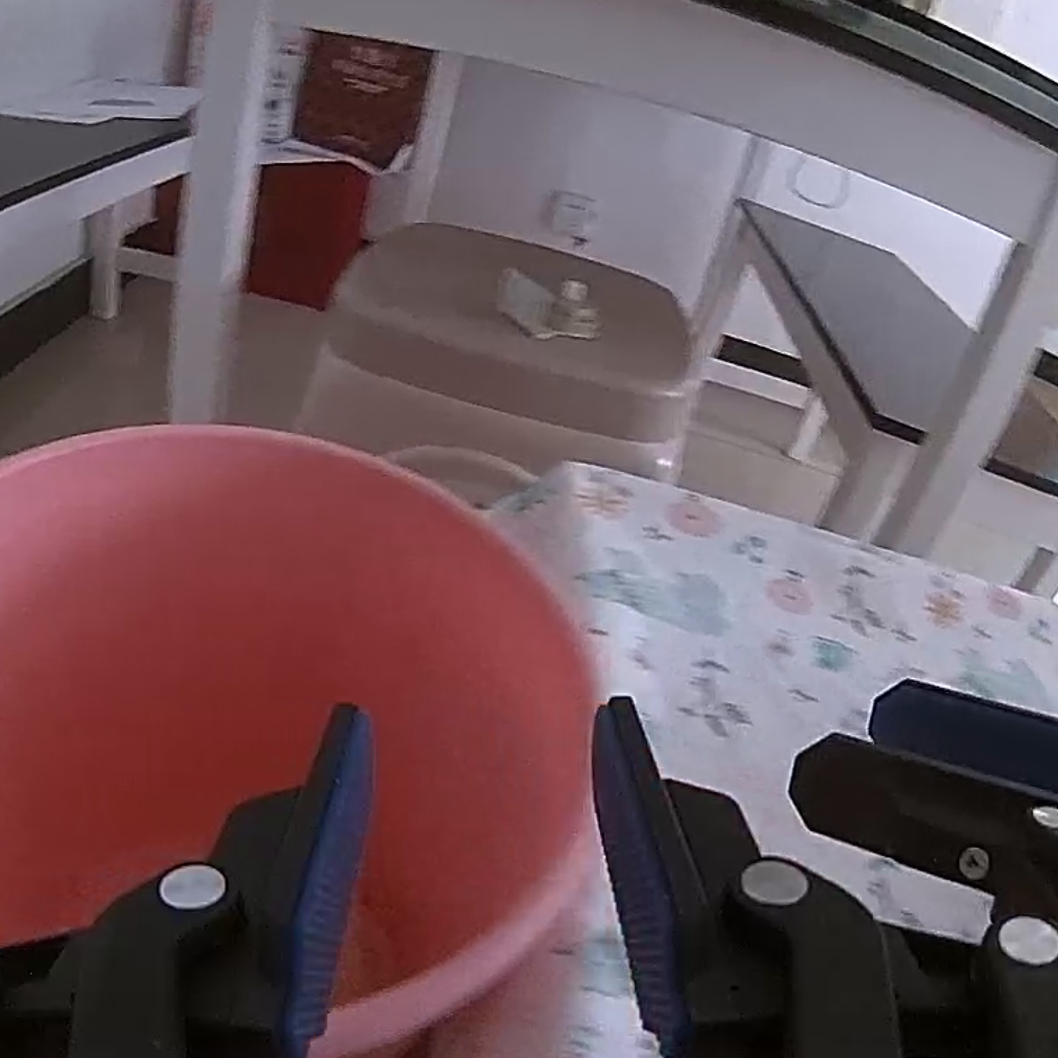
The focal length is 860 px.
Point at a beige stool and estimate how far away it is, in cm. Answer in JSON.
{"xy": [421, 361], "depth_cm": 56.0}
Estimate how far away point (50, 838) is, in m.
0.291
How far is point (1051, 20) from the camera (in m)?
1.290
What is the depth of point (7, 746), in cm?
26.3
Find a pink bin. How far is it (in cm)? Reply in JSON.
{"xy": [119, 636], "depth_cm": 30.2}
